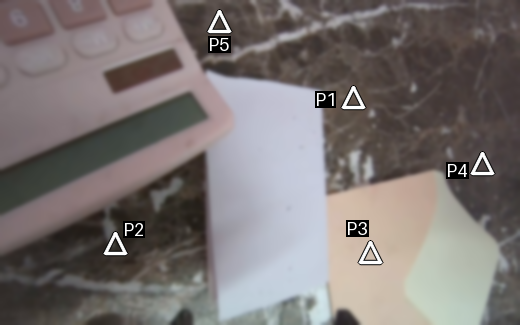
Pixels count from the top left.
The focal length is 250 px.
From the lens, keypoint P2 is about 12.9 centimetres away.
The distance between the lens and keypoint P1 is 19.1 centimetres.
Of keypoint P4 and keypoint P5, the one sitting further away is keypoint P4.
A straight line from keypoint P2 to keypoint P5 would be 13.5 centimetres long.
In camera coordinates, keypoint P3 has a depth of 18.4 centimetres.
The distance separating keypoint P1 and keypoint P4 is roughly 16.5 centimetres.
